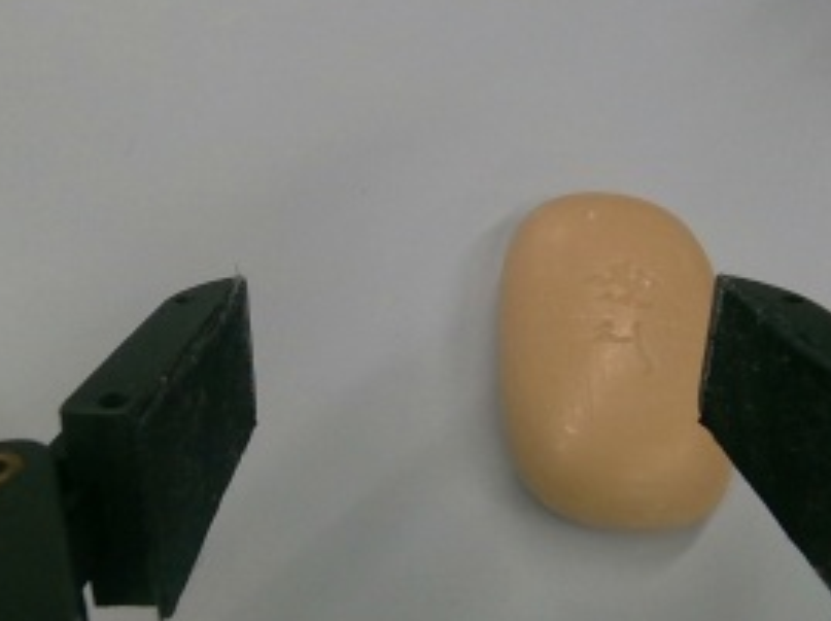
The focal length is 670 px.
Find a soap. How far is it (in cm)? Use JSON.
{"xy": [610, 359], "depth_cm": 15.3}
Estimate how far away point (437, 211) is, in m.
0.21
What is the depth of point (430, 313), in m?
0.19
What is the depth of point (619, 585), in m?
0.15
